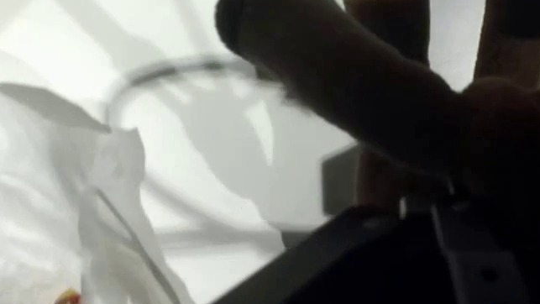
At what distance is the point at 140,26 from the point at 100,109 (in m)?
0.04

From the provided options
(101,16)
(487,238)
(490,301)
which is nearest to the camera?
(490,301)

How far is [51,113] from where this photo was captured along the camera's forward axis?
0.30 meters

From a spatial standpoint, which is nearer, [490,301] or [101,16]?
[490,301]

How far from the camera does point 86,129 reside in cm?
29.2

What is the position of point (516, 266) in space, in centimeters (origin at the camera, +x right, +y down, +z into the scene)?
(3.9, 1.9, 9.6)

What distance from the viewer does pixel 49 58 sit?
29.3 cm

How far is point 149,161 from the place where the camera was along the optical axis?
312 millimetres

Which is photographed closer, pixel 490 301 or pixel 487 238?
pixel 490 301

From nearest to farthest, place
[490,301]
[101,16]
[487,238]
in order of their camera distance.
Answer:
1. [490,301]
2. [487,238]
3. [101,16]

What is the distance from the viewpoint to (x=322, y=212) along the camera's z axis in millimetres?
319

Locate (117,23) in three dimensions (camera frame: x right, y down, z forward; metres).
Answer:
(-0.066, -0.057, 0.285)

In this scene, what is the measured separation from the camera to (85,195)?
289mm

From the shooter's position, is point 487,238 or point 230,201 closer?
point 487,238

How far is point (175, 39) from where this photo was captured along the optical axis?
28.7 cm

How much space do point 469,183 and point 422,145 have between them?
0.01 meters

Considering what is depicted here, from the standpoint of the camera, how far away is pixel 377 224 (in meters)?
0.12

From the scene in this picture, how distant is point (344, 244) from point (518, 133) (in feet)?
0.14

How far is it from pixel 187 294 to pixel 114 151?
0.298ft

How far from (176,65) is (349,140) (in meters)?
0.09

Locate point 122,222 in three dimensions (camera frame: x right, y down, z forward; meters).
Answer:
(-0.065, 0.031, 0.298)

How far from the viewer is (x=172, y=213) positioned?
324 millimetres

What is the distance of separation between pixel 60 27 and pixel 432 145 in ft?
0.69
